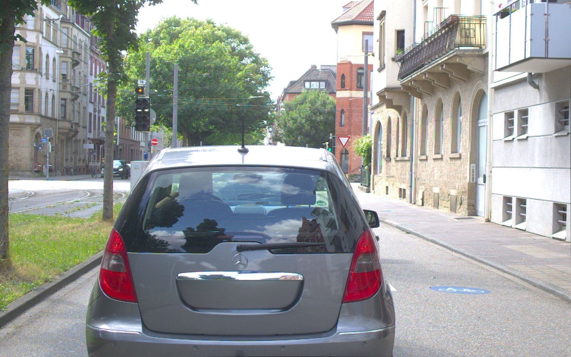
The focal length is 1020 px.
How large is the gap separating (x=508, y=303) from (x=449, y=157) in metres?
22.7

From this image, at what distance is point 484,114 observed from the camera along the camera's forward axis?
96.3ft

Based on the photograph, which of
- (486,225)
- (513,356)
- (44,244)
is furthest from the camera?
(486,225)

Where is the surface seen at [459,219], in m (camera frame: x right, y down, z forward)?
(4.86, 1.22, 28.22)

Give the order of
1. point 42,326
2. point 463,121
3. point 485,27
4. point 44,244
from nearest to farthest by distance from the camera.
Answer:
point 42,326 → point 44,244 → point 485,27 → point 463,121

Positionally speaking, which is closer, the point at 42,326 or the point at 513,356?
the point at 513,356

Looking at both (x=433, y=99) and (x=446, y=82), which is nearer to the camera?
(x=446, y=82)

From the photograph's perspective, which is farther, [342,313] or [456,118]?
[456,118]

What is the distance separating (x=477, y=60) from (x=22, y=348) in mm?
21188

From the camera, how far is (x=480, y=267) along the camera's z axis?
15740mm

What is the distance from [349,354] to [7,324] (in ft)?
15.1

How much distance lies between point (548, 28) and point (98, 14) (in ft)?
30.0

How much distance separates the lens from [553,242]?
66.9 feet

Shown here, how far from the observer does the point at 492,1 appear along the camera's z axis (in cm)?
2882

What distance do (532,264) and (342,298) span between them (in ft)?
36.6

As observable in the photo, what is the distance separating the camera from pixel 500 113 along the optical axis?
2657 centimetres

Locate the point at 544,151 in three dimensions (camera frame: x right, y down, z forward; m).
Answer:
(5.75, -0.51, 22.48)

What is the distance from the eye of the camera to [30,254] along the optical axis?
1469 centimetres

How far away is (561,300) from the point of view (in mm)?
12187

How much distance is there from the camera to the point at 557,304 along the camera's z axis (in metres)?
11.6

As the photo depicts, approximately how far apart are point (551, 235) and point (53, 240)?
10.6m

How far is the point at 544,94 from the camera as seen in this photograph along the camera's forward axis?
74.2ft

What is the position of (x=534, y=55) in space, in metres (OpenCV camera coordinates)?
(4.75, -2.25, 19.28)
